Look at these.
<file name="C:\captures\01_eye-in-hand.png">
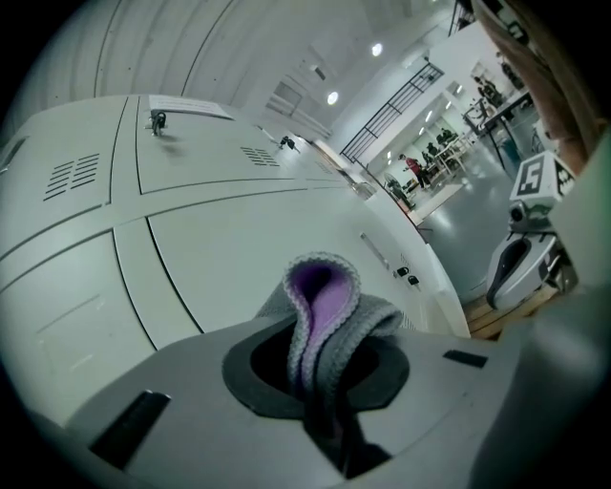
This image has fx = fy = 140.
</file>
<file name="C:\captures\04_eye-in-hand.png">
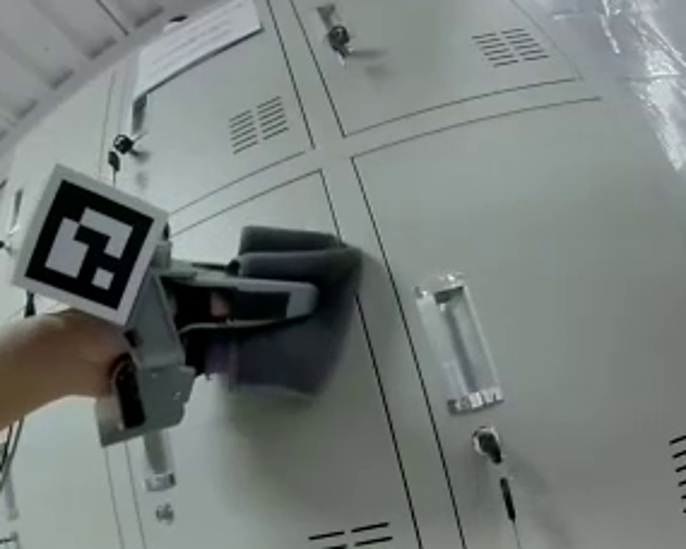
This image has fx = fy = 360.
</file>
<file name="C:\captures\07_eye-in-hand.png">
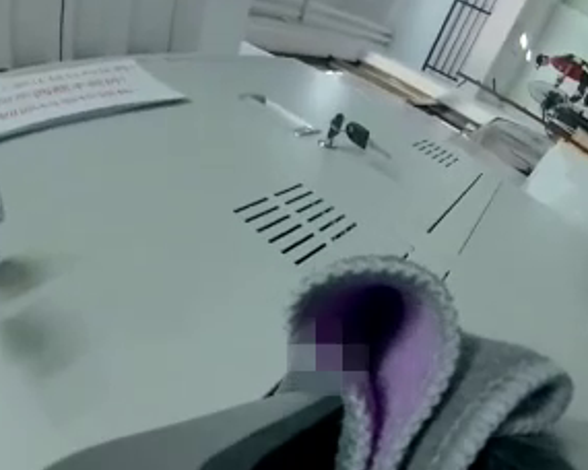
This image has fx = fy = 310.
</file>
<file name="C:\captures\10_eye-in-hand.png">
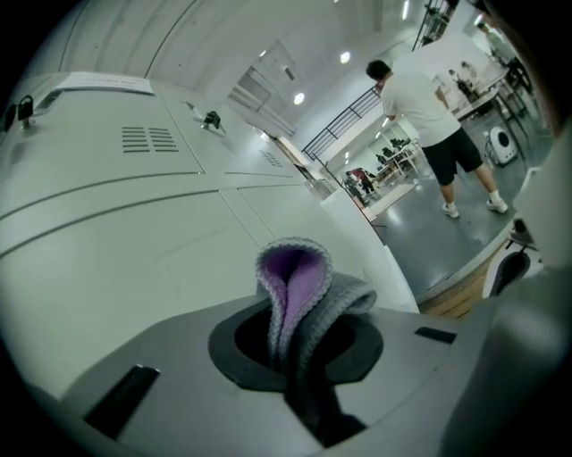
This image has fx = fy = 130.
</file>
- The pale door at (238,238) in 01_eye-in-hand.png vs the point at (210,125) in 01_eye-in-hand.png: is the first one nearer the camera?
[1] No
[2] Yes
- 2
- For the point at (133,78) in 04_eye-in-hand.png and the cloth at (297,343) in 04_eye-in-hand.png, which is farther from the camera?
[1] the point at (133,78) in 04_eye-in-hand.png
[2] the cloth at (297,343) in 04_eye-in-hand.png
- 1
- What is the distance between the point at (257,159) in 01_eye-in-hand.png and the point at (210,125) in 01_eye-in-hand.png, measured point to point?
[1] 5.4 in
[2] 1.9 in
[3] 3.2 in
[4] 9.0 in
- 1
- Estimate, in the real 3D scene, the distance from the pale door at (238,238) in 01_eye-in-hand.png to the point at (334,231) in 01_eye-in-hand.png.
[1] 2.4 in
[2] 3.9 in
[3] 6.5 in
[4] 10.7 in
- 3
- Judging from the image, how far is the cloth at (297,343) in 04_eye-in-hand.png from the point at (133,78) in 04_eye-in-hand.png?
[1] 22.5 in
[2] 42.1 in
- 1
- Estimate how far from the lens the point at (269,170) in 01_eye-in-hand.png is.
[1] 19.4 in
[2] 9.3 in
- 2
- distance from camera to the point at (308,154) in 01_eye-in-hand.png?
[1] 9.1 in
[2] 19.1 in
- 2
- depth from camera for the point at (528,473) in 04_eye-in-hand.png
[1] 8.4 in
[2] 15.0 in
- 1
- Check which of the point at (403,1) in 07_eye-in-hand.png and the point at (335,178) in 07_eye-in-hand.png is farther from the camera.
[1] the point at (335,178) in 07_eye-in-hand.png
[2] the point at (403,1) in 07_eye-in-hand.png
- 2
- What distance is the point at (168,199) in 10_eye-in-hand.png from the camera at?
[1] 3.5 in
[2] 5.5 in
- 1
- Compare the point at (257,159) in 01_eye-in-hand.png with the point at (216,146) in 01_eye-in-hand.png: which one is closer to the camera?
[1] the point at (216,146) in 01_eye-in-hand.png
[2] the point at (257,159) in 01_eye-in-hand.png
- 1
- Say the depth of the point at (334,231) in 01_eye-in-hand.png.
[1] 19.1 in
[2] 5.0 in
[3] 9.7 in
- 3
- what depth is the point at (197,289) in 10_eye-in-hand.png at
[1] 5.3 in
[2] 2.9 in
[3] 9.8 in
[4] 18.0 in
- 2
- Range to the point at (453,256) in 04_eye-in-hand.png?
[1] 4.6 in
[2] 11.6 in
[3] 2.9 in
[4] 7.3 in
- 2
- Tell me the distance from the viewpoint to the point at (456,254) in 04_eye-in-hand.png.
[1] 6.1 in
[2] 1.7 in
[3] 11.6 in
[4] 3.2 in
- 3
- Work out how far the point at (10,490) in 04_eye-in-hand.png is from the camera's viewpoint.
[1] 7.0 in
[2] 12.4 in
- 2
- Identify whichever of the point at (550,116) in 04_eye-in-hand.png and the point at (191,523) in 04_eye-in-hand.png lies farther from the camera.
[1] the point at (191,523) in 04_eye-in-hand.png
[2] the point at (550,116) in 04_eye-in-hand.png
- 2
